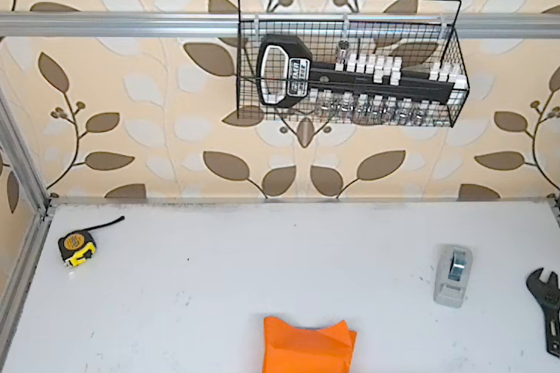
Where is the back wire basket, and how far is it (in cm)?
(301, 60), 83.2 cm
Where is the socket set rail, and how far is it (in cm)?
(288, 77), 86.1 cm
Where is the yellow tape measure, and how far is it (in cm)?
(75, 247), 110.3 cm
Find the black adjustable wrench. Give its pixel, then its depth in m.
(549, 292), 1.058 m
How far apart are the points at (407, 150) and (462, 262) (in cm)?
27.3
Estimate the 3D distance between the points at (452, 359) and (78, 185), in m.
0.871
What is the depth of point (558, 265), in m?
1.122
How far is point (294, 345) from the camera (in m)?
0.930
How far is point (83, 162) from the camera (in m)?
1.189
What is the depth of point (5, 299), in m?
1.131
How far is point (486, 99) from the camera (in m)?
1.056
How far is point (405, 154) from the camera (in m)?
1.166
